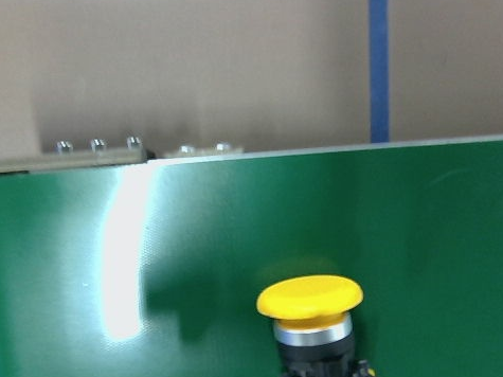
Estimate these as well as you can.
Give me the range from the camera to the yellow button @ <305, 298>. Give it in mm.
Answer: The yellow button @ <305, 298> is at a depth of 200 mm.
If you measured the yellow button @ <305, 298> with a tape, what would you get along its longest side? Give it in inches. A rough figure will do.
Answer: The span of the yellow button @ <305, 298> along its longest direction is 2 in.
